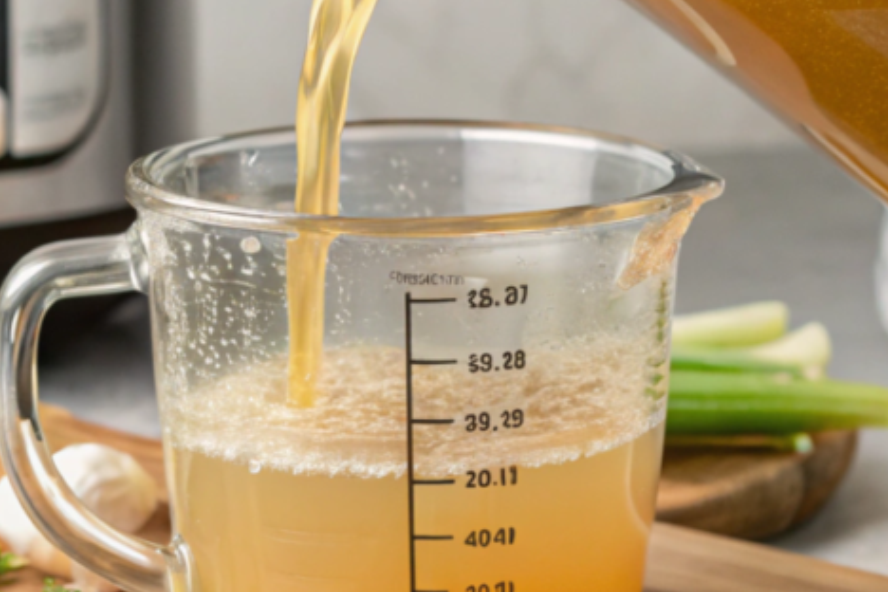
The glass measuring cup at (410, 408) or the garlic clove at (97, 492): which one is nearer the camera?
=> the glass measuring cup
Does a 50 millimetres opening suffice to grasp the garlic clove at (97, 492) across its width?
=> yes
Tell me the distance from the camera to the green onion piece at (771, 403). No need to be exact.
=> 747 millimetres
